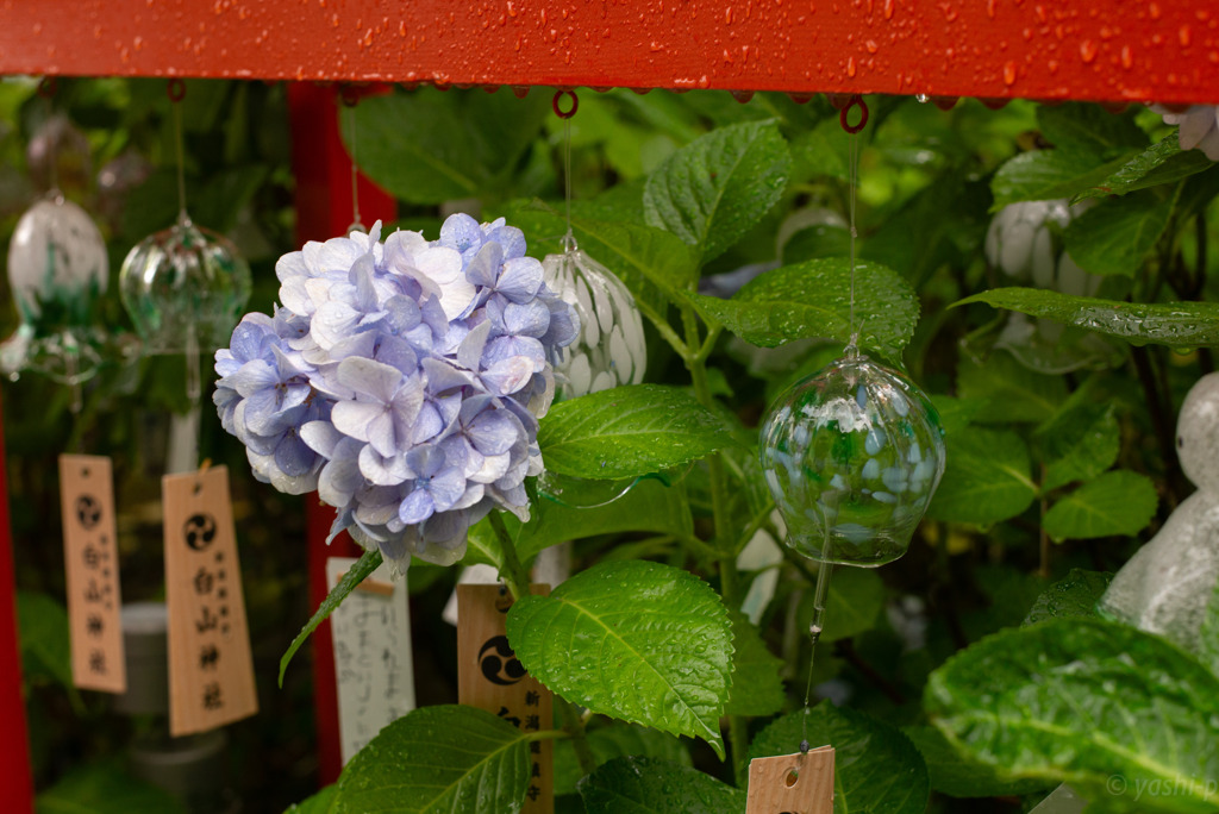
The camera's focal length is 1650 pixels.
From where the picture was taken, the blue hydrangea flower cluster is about 0.590 m away.
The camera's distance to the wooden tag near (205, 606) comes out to 0.986 m.
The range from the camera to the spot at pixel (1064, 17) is 0.550 m.
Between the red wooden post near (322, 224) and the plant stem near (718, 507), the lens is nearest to the plant stem.
